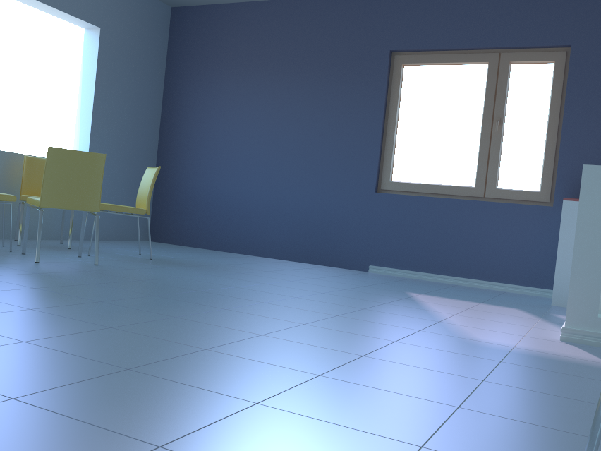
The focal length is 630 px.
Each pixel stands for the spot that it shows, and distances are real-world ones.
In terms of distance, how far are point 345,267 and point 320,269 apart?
0.39m

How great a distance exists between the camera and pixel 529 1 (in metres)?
5.06

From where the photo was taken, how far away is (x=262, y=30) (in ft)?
20.1

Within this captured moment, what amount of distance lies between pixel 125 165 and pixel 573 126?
411cm

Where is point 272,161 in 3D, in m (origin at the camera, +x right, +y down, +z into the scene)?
(-0.27, -0.62, 6.05)

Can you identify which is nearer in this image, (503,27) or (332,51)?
(503,27)

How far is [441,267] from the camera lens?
5301 mm

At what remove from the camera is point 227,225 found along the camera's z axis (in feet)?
20.5

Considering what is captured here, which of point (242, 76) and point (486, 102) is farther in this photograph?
point (242, 76)

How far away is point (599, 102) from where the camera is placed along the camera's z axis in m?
4.82

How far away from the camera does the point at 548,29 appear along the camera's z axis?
4995 mm

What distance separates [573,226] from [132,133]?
4187 mm

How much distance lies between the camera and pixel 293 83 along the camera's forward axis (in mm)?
5974

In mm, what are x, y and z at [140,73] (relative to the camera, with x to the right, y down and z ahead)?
(-1618, -1535, 6317)

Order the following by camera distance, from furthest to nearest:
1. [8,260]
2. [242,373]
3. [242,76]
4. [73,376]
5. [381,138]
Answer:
[242,76] → [381,138] → [8,260] → [242,373] → [73,376]

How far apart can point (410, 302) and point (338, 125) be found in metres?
2.50

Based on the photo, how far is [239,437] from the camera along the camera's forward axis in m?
1.22

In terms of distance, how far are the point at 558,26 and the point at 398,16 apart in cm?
132

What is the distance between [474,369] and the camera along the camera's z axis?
6.74 ft

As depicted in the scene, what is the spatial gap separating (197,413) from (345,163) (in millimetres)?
4535

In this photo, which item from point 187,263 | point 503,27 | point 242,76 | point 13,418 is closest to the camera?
point 13,418

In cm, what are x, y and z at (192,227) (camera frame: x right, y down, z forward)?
(-111, 2, 643)
